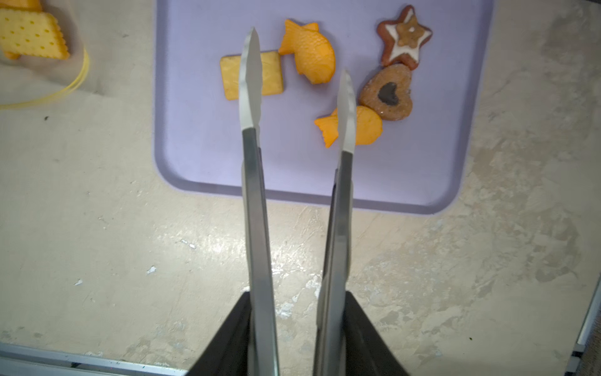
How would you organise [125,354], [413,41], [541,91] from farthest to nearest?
1. [125,354]
2. [541,91]
3. [413,41]

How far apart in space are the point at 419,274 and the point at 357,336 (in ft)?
0.710

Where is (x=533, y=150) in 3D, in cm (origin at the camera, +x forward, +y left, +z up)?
(23.0, -25.8, 3.7)

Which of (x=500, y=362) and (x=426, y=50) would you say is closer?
(x=426, y=50)

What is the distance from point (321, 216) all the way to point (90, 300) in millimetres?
273

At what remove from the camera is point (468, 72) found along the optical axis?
21.6 cm

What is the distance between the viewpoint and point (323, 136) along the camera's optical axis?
218 mm

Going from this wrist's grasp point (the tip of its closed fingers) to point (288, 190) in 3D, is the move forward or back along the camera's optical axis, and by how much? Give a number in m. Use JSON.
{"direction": "forward", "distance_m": 0.132}

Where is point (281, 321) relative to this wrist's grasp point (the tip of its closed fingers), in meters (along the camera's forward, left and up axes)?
(0.151, 0.019, -0.096)

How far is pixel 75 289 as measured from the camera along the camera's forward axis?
9.22 inches

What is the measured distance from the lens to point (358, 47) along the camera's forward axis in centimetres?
21.2

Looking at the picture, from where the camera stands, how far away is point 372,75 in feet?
0.707

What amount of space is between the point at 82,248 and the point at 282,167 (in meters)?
0.233

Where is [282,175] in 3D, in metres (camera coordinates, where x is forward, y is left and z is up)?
(0.224, 0.016, 0.011)

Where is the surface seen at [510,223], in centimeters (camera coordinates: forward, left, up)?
(24.0, -24.2, -4.0)

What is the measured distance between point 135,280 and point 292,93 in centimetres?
25.6

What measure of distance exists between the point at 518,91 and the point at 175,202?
37.9 centimetres

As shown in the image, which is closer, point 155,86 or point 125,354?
point 155,86

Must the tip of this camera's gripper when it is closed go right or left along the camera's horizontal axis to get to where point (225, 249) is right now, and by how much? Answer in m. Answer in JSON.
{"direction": "left", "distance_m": 0.080}

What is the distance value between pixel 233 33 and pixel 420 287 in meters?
0.326

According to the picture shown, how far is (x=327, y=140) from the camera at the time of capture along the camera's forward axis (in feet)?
0.707

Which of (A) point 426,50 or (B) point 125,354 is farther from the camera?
(B) point 125,354

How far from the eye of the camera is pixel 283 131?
0.719ft

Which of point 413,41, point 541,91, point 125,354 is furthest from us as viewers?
point 125,354

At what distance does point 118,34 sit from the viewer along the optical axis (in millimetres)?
204

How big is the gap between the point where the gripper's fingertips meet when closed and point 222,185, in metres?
0.160

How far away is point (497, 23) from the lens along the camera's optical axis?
0.699 ft
